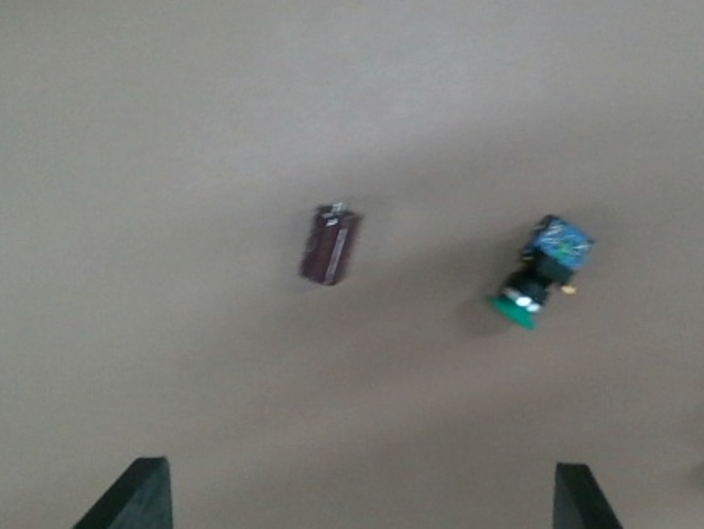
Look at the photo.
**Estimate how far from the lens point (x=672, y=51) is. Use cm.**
43.5 centimetres

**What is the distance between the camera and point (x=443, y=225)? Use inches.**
18.5 inches

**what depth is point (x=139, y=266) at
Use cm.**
49.0 centimetres

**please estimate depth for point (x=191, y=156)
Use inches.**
18.6 inches

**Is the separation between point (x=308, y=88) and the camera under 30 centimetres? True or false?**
false

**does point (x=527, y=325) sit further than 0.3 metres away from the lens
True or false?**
true

